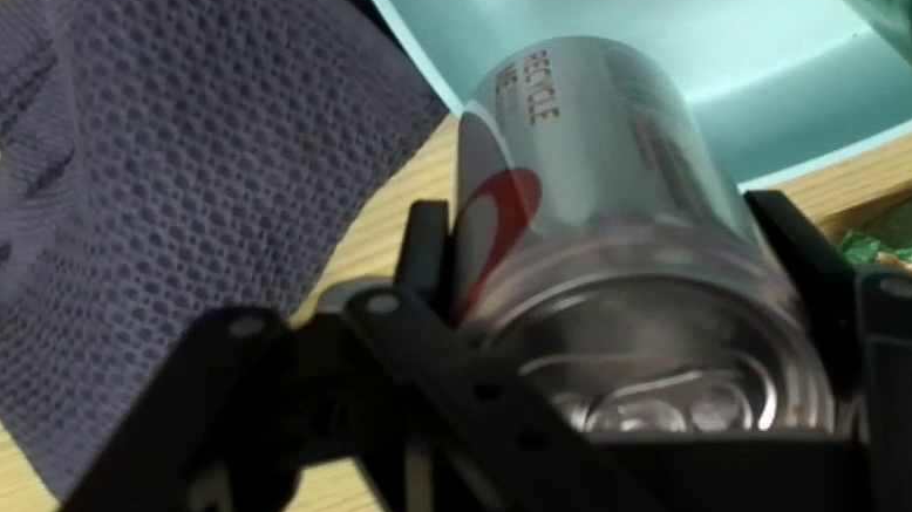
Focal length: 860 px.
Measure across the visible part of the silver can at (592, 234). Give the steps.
True span ≈ 4.9 cm
Edge pixels: (455, 234), (759, 234)
Apparent span = 759 − 455 = 304 px
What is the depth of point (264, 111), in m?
0.219
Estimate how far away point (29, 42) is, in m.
0.241
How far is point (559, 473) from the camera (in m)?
0.079
